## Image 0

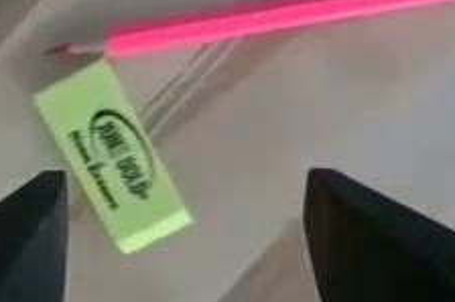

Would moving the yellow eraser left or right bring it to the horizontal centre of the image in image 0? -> right
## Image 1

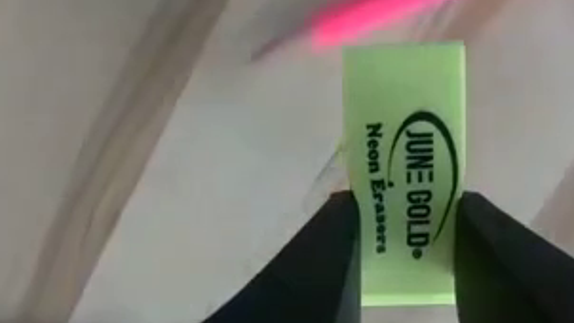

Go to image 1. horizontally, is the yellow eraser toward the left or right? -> right
